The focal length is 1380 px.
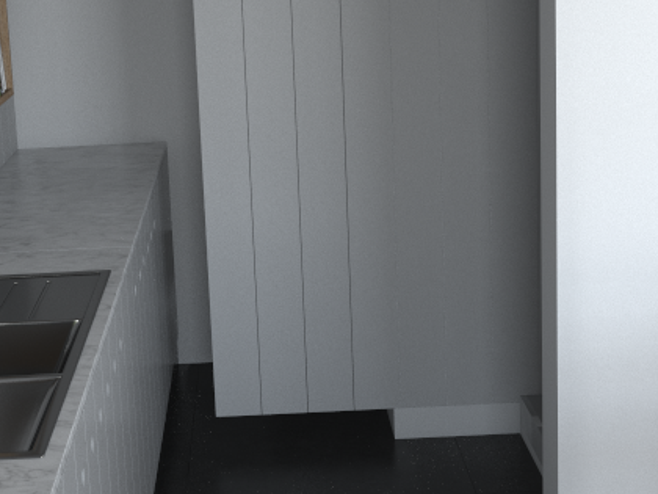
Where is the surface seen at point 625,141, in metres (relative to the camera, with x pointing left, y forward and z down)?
(-0.68, 3.21, -0.24)

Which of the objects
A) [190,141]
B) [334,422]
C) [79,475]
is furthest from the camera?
[190,141]

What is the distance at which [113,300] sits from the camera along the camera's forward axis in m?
3.19

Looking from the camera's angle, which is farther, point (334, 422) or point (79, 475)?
point (334, 422)

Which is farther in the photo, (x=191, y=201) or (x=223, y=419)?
(x=191, y=201)

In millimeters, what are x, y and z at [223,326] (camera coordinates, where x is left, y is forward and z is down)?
(346, 4526, 259)

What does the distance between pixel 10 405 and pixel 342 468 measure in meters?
1.93

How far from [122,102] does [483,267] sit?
1.56 meters

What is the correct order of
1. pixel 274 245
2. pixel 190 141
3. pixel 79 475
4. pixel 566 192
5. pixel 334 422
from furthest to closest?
pixel 190 141 > pixel 334 422 > pixel 274 245 > pixel 566 192 > pixel 79 475

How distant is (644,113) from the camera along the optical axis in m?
3.20

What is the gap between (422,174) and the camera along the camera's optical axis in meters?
4.44

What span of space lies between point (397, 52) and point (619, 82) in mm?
1267

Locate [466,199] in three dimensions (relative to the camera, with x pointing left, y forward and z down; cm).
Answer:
(-44, 447, -15)

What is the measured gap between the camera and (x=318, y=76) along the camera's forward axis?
4342mm

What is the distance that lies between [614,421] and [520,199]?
124 centimetres

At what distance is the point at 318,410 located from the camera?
4.62 metres

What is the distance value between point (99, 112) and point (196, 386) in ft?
3.61

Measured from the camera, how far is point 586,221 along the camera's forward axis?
325cm

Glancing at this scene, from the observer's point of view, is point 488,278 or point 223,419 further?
point 223,419

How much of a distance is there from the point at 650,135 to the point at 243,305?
171cm

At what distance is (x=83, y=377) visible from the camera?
2.69 m

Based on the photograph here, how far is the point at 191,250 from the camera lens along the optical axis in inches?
211

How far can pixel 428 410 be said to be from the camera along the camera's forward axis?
4.64 m
